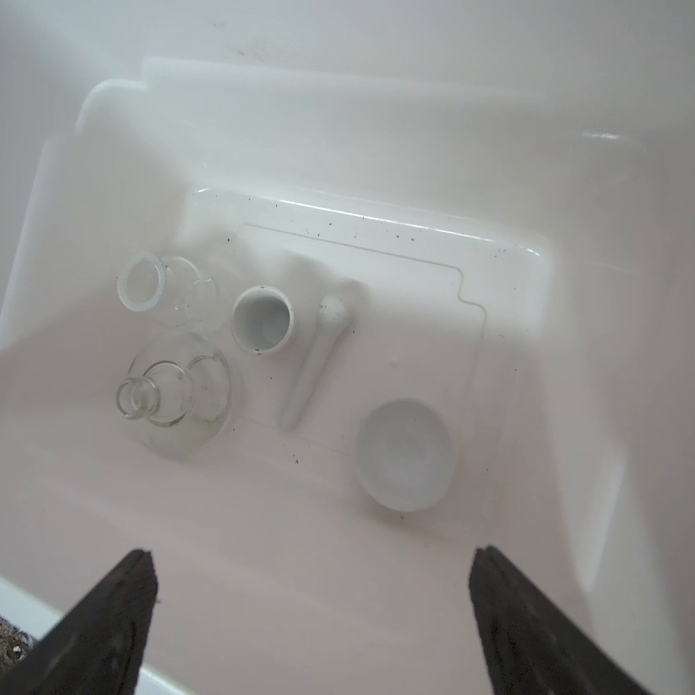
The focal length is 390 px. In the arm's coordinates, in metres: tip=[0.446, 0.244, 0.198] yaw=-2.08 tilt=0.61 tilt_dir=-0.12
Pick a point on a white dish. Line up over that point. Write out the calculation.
White dish: pixel (404, 453)
Spot straight below the gripper: (371, 457)
Error right in the image: about 0.020 m
Error up in the image: about 0.003 m
Image right, in the arm's axes = (cos(yaw), sin(yaw)) = (cos(-2.08), sin(-2.08)) = (-0.487, -0.873)
Image up, in the arm's axes = (-sin(yaw), cos(yaw)) = (0.873, -0.487)
Move = error right * image right + error up * image up = 0.020 * (-0.487, -0.873) + 0.003 * (0.873, -0.487) = (-0.007, -0.019) m
New position = tip + move = (0.446, 0.244) + (-0.007, -0.019) = (0.439, 0.225) m
Distance to move = sqrt((-0.007)^2 + (-0.019)^2) = 0.02025 m
Lined up before moving (within 0.02 m)? 0.02025 >= 0.02, so no
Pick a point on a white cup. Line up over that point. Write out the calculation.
White cup: pixel (262, 319)
Spot straight below the gripper: (371, 457)
Error right in the image: about -0.070 m
Error up in the image: about 0.085 m
Image right, in the arm's axes = (cos(yaw), sin(yaw)) = (cos(-2.08), sin(-2.08)) = (-0.487, -0.873)
Image up, in the arm's axes = (-sin(yaw), cos(yaw)) = (0.873, -0.487)
Move = error right * image right + error up * image up = -0.070 * (-0.487, -0.873) + 0.085 * (0.873, -0.487) = (0.108, 0.020) m
New position = tip + move = (0.446, 0.244) + (0.108, 0.020) = (0.554, 0.264) m
Distance to move = sqrt(0.108^2 + 0.020^2) = 0.110 m
Lined up before moving (within 0.02 m)? 0.110 >= 0.02, so no
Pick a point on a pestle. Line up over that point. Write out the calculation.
Pestle: pixel (314, 366)
Spot straight below the gripper: (371, 457)
Error right in the image: about -0.041 m
Error up in the image: about 0.056 m
Image right, in the arm's axes = (cos(yaw), sin(yaw)) = (cos(-2.08), sin(-2.08)) = (-0.487, -0.873)
Image up, in the arm's axes = (-sin(yaw), cos(yaw)) = (0.873, -0.487)
Move = error right * image right + error up * image up = -0.041 * (-0.487, -0.873) + 0.056 * (0.873, -0.487) = (0.069, 0.009) m
New position = tip + move = (0.446, 0.244) + (0.069, 0.009) = (0.515, 0.253) m
Distance to move = sqrt(0.069^2 + 0.009^2) = 0.070 m
Lined up before moving (within 0.02 m)? 0.070 >= 0.02, so no
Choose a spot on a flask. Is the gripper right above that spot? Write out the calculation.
Flask: pixel (178, 398)
Spot straight below the gripper: (371, 457)
Error right in the image: about -0.115 m
Error up in the image: about 0.036 m
Image right, in the arm's axes = (cos(yaw), sin(yaw)) = (cos(-2.08), sin(-2.08)) = (-0.487, -0.873)
Image up, in the arm's axes = (-sin(yaw), cos(yaw)) = (0.873, -0.487)
Move = error right * image right + error up * image up = -0.115 * (-0.487, -0.873) + 0.036 * (0.873, -0.487) = (0.087, 0.083) m
New position = tip + move = (0.446, 0.244) + (0.087, 0.083) = (0.533, 0.327) m
Distance to move = sqrt(0.087^2 + 0.083^2) = 0.120 m
Lined up (within 0.02 m)? 0.120 >= 0.02, so no
